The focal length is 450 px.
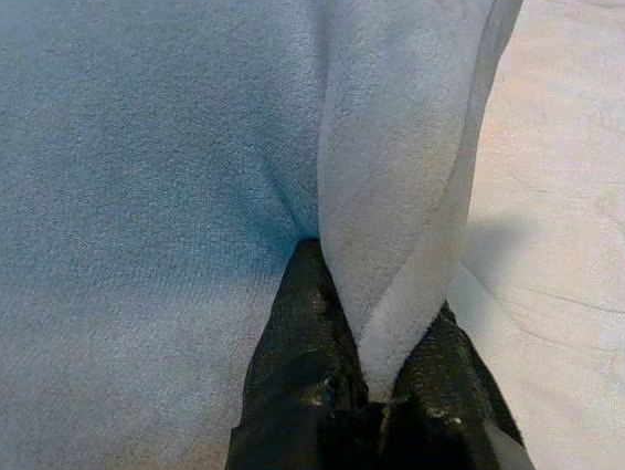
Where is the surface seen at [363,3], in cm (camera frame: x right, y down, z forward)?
(0.9, -4.0, 7.8)

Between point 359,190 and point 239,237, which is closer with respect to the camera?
point 359,190

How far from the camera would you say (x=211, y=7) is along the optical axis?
89mm

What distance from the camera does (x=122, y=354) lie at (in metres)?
0.09

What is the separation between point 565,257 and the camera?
0.29m

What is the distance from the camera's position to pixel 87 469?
0.09 m

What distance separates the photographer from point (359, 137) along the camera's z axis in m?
0.07

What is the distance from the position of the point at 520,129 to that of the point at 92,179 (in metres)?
0.42

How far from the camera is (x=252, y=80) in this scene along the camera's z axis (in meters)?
0.09

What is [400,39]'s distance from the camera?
2.95 inches

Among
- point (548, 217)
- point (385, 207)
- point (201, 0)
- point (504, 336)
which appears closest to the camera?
point (385, 207)

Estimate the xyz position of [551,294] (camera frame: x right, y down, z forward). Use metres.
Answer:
(0.147, 0.037, 0.276)

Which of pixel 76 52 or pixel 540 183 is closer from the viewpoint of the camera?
pixel 76 52

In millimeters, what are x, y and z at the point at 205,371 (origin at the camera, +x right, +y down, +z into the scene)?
(-21, 27, 90)

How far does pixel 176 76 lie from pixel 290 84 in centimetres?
2.5

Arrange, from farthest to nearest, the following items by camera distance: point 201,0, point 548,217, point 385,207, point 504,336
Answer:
1. point 548,217
2. point 504,336
3. point 201,0
4. point 385,207

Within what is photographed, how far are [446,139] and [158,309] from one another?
6.6 cm

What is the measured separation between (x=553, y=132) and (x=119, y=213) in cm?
42.0

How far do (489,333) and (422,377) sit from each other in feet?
0.75

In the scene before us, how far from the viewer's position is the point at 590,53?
520 mm

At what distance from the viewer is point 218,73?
90mm

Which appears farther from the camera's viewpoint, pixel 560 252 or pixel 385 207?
pixel 560 252

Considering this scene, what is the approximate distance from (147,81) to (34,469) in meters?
0.08
